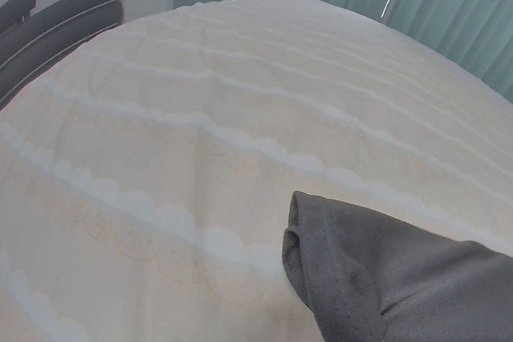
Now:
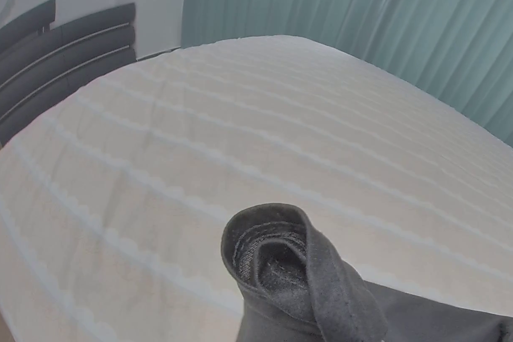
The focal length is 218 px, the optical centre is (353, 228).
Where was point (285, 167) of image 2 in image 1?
[412, 135]
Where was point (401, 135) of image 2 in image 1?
[468, 105]
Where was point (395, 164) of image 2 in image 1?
[483, 137]
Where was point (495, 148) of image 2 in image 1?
out of view
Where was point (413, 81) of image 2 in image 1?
[431, 48]
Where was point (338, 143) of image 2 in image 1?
[434, 110]
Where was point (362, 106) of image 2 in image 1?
[423, 72]
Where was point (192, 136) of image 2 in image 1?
[284, 88]
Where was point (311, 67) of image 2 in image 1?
[352, 27]
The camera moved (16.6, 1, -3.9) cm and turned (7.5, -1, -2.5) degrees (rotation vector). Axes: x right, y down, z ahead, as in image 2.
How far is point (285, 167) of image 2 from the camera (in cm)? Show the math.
Match in image 1: (412, 135)
Lens distortion: too large to triangulate
Depth by eye ≈ 28.2 cm
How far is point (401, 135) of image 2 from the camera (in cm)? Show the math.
Match in image 1: (468, 105)
Lens distortion: too large to triangulate
Depth by eye ≈ 49.0 cm
